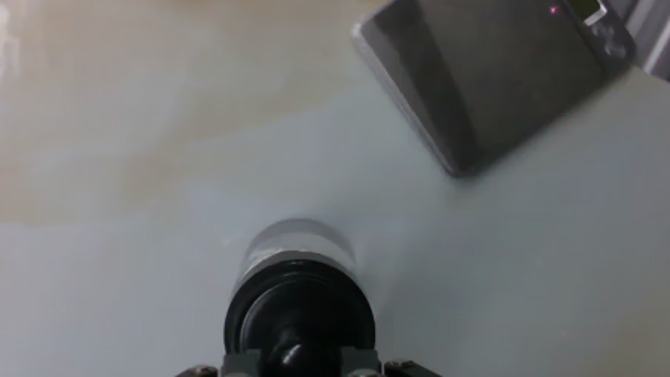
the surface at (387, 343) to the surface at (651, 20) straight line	0.240 metres
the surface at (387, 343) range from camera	0.401 metres
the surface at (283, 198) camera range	0.389 metres
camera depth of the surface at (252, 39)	0.379 metres
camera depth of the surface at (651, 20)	0.390 metres
